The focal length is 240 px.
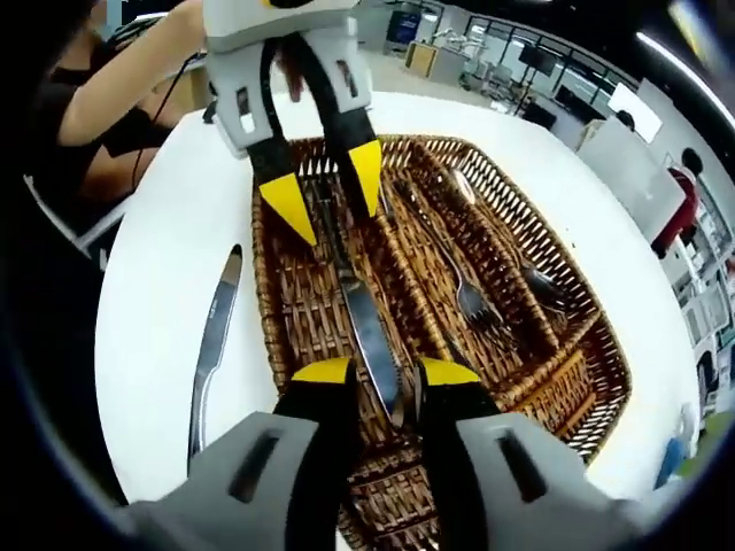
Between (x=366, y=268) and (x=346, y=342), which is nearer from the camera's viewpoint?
(x=346, y=342)

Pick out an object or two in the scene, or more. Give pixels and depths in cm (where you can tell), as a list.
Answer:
- spoon (538, 282): 19.3 cm
- wicker cutlery basket (600, 379)
- knife (363, 327): 16.1 cm

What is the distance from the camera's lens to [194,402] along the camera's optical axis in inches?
4.23

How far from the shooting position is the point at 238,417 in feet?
0.368

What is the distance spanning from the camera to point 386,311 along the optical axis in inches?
6.75

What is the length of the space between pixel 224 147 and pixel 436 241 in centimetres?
31.6

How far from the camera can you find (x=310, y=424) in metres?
0.060

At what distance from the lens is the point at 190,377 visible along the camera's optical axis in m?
0.117

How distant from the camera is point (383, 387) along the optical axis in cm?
13.9

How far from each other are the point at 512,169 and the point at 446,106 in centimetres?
26.9

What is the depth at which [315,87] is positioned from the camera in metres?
0.113

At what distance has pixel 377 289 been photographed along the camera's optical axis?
0.181 m

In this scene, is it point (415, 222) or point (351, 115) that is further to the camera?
point (415, 222)

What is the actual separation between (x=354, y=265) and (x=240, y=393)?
0.424ft

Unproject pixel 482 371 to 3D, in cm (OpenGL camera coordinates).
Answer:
(7.5, -8.4, -15.4)

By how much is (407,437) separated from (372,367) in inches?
2.05

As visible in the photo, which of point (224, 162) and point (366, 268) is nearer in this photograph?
point (366, 268)

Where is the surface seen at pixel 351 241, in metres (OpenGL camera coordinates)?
(-0.024, 0.013, -0.204)
